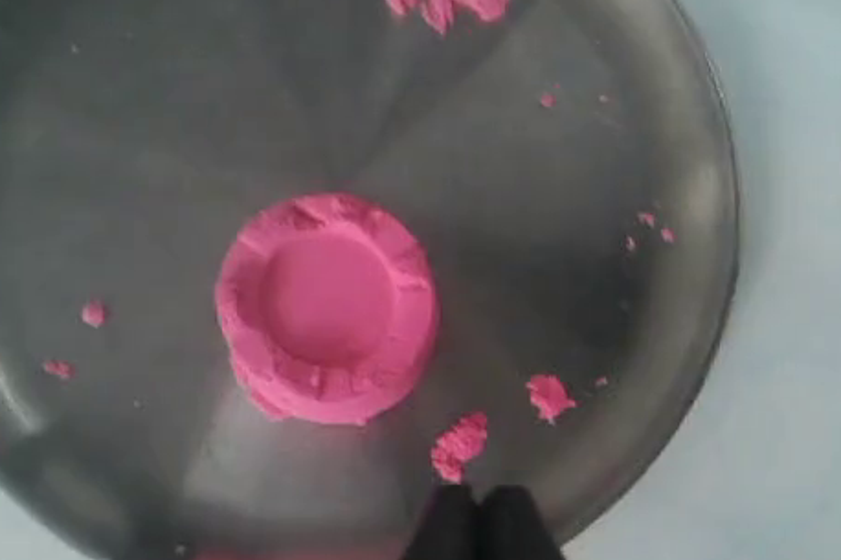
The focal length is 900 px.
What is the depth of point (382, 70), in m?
0.31
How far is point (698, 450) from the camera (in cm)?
28.2
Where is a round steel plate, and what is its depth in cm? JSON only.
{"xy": [138, 78], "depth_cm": 30.3}
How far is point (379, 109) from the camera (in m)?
0.30
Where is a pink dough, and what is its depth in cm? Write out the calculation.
Pixel: (327, 305)
Edges: (297, 199), (360, 422)
Size in pixels = sqrt((360 - 297)^2 + (422 - 199)^2) = 232 px
Real size: about 6.8 cm
Depth = focal length * real size / size in pixels = 900 * 6.8 / 232 = 26.4 cm
